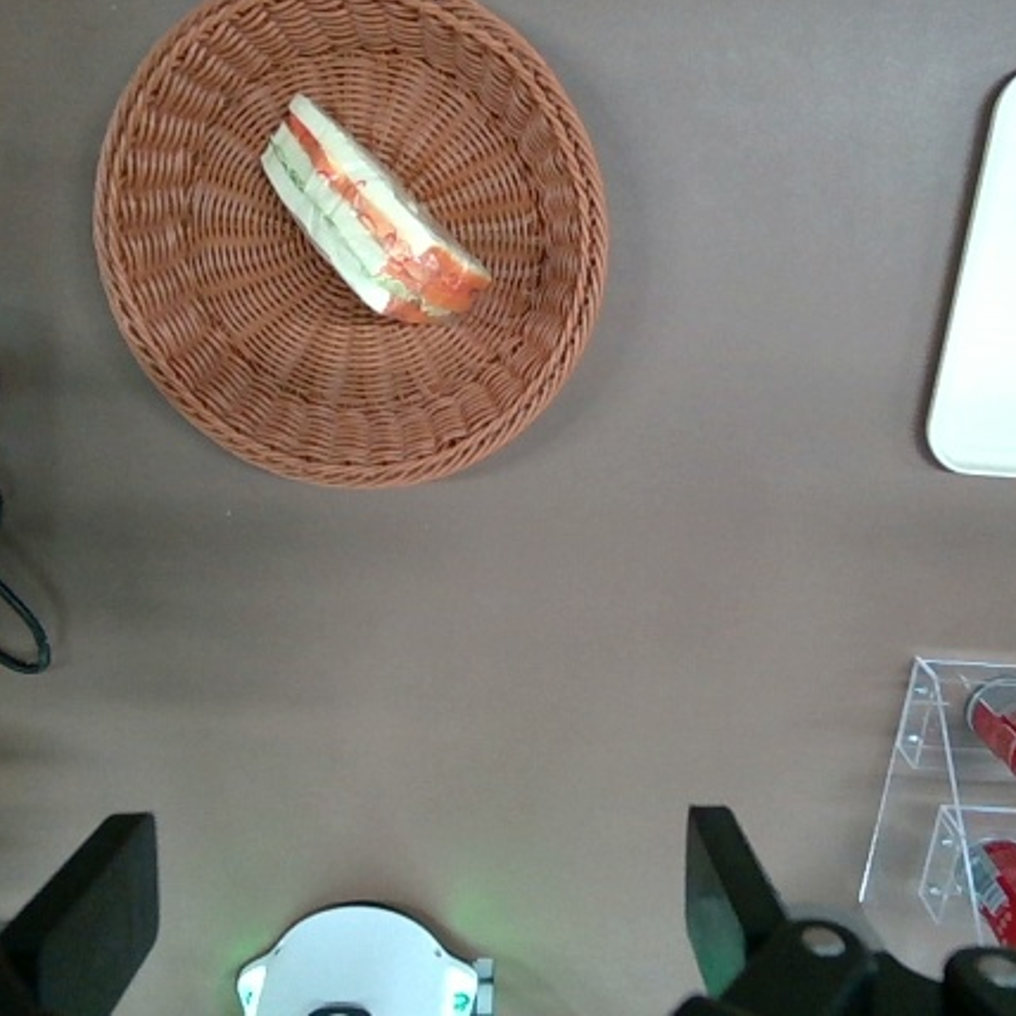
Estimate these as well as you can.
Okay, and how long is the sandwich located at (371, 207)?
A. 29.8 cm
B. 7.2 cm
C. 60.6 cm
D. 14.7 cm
D. 14.7 cm
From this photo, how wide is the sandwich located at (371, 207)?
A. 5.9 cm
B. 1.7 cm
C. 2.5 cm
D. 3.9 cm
A. 5.9 cm
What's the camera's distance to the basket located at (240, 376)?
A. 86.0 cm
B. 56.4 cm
B. 56.4 cm
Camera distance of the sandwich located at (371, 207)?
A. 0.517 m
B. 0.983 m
A. 0.517 m
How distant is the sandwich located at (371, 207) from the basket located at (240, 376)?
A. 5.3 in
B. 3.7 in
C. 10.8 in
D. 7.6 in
A. 5.3 in
